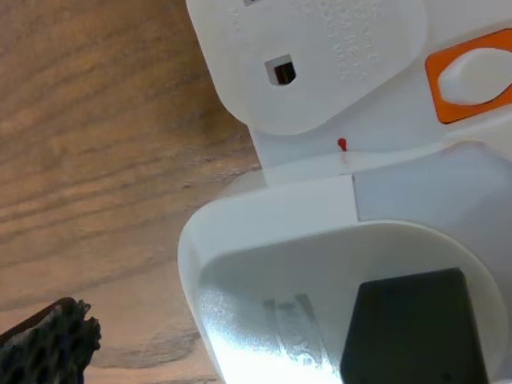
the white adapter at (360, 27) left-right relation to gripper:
right
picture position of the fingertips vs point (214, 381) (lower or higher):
higher
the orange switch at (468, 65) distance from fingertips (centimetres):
6.9
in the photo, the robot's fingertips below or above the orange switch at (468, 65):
below
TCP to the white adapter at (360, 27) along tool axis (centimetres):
2.0
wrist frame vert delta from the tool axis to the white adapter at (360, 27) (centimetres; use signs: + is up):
+6.1
